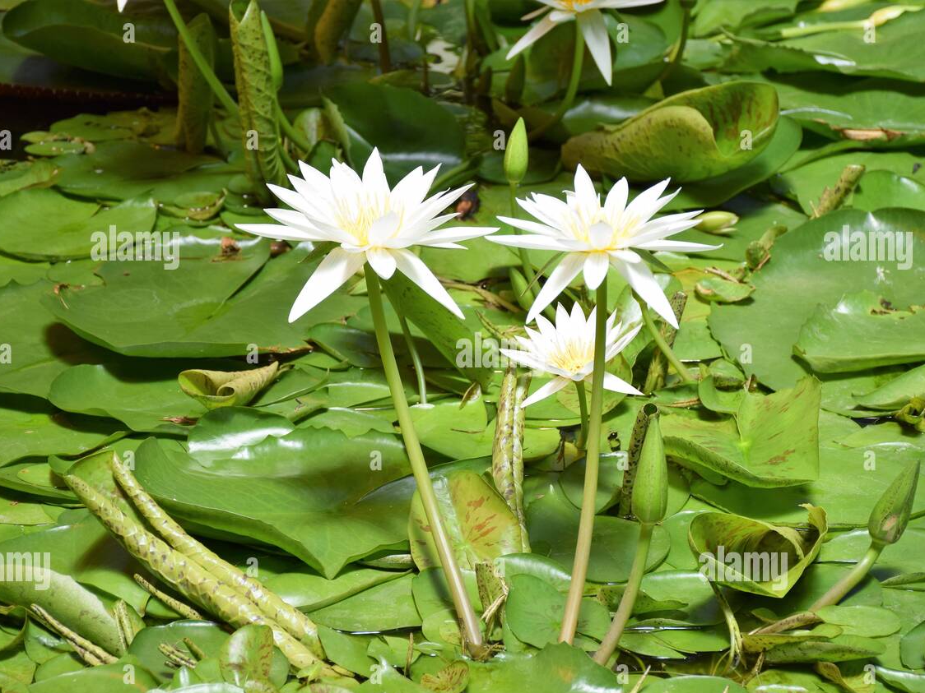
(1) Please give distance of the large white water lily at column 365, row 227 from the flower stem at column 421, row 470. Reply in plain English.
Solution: 121 mm or so.
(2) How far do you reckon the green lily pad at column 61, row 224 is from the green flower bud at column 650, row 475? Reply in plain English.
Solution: About 630 mm, straight-line.
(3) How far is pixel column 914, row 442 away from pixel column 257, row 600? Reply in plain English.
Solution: Close to 408 mm.
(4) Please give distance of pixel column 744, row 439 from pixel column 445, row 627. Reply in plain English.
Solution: They're about 225 mm apart.
